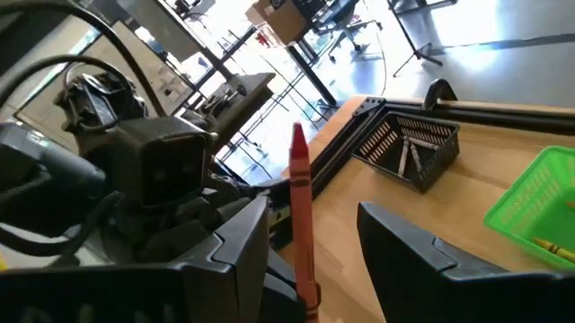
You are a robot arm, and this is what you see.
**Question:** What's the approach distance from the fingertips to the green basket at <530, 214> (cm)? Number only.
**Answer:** 17.8

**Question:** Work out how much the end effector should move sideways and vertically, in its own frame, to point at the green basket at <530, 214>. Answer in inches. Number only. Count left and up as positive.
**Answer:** -9.7, -4.3

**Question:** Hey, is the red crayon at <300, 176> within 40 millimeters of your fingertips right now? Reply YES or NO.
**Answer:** YES

